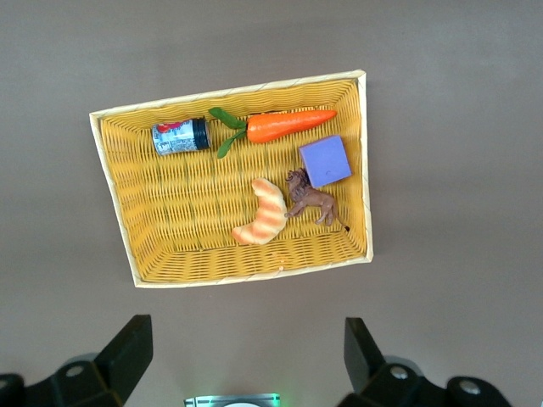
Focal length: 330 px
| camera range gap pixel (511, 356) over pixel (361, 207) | 147 mm |
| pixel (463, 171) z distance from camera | 551 mm |
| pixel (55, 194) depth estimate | 545 mm |
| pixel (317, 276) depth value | 596 mm |
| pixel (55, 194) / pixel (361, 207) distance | 503 mm |
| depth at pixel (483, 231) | 579 mm |
